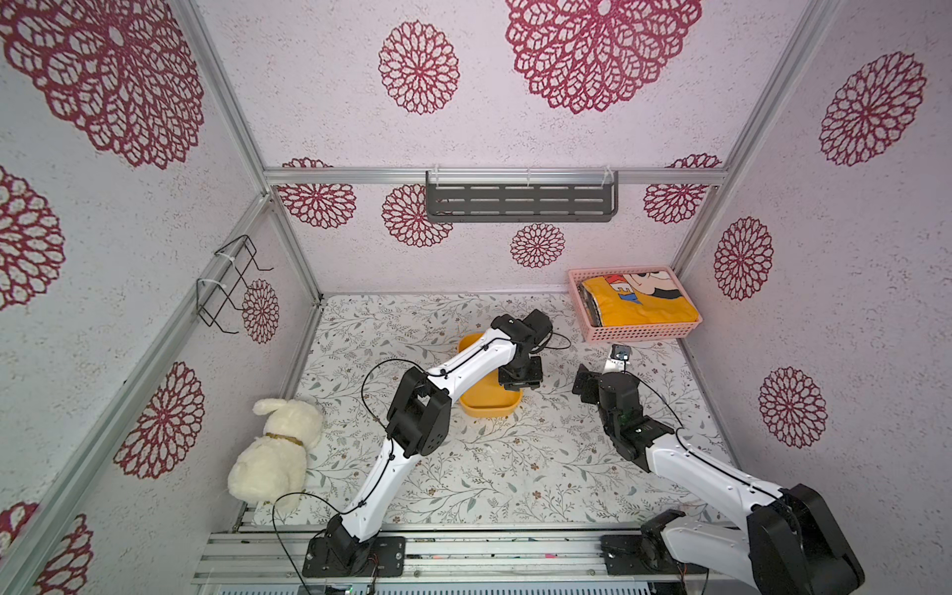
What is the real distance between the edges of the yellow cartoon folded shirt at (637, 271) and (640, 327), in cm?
22.1
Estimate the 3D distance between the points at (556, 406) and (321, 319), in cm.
78.7
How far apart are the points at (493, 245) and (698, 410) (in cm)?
73.4
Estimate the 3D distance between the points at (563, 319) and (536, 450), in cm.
45.0
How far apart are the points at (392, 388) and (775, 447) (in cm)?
92.9
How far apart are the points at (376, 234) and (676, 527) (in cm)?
101.4
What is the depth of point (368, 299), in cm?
123.4
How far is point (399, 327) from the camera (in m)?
1.155
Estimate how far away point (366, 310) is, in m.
1.200
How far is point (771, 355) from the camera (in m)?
0.851
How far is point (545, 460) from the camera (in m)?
0.886
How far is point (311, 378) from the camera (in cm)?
104.0
